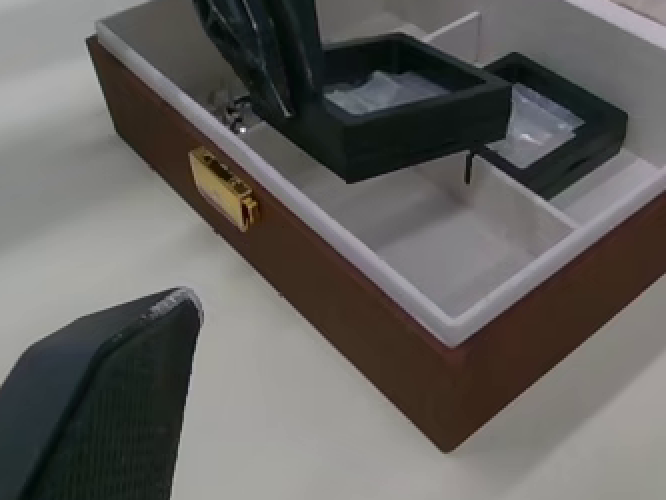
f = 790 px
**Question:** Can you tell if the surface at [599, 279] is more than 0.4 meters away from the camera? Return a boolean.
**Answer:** false

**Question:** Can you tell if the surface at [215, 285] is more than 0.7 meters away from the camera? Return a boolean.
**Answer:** false

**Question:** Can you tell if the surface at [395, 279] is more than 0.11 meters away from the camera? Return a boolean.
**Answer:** true

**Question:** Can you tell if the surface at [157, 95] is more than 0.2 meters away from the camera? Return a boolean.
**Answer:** true

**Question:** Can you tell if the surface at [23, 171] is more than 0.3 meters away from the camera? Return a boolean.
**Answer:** true

